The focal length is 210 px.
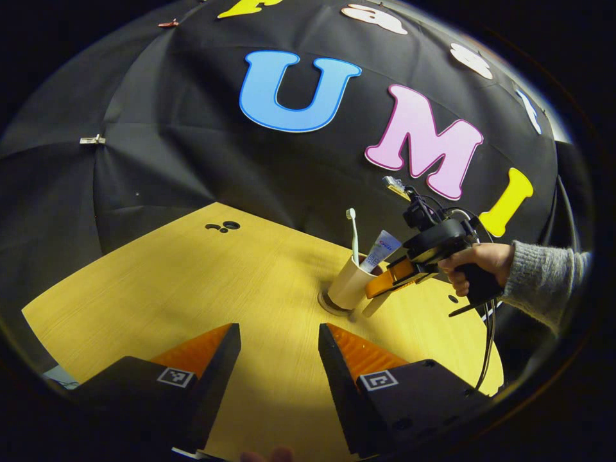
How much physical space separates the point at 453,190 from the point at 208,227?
0.765 meters

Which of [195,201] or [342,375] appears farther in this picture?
[195,201]

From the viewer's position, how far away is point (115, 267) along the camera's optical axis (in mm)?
259

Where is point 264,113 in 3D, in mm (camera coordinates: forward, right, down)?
(483, -112, -379)

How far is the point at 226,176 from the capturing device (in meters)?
0.614

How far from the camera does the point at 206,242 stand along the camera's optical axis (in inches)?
18.14

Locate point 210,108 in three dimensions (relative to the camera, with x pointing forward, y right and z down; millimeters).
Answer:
(474, -283, -437)

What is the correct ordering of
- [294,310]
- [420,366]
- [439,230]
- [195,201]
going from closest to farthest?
[420,366]
[439,230]
[294,310]
[195,201]

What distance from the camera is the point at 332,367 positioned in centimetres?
9.9

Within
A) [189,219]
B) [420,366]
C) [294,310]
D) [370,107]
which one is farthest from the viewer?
[189,219]

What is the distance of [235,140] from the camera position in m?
0.543

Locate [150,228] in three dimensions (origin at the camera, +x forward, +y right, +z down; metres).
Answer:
(0.589, -0.570, -0.014)

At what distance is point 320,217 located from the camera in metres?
0.667

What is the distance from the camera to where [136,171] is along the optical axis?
18.83 inches

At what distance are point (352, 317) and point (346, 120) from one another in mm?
556

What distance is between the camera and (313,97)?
45.2 cm

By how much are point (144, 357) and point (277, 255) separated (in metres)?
0.412

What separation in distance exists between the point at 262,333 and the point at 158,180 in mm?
636

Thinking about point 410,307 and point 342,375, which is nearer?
point 342,375

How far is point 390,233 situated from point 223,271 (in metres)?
0.532

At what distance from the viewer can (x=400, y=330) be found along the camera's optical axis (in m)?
0.387

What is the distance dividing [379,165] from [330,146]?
0.149 m
